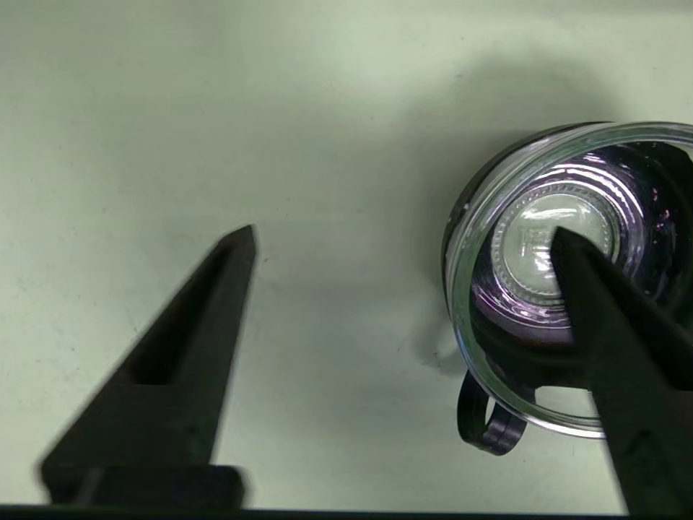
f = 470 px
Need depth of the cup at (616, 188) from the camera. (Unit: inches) 4.9 inches
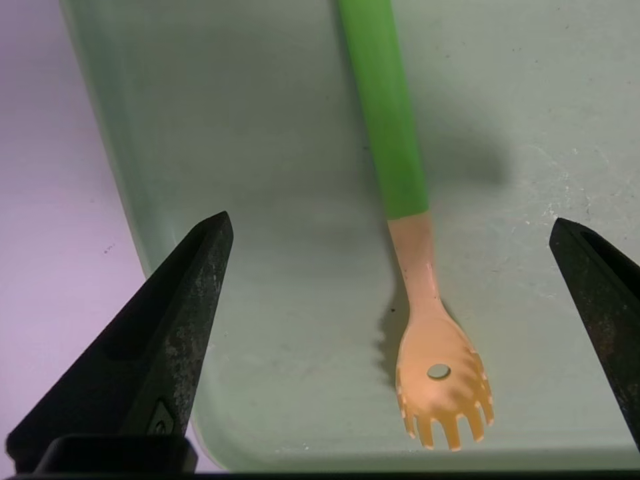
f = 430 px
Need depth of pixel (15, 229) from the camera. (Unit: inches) 6.8 inches
